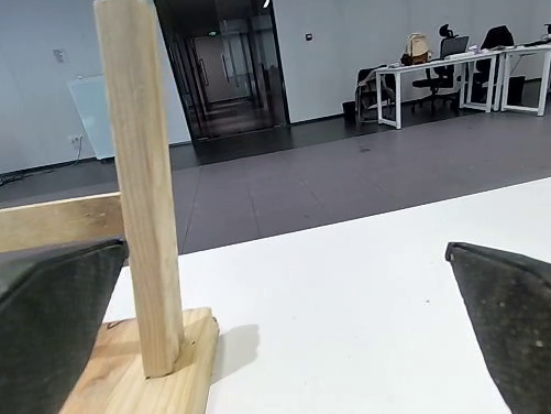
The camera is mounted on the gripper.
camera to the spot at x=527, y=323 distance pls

The spot at x=527, y=323 sits about 0.063 metres away.

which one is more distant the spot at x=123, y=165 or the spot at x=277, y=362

It's the spot at x=277, y=362.

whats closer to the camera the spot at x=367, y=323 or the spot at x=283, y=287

The spot at x=367, y=323 is closer.

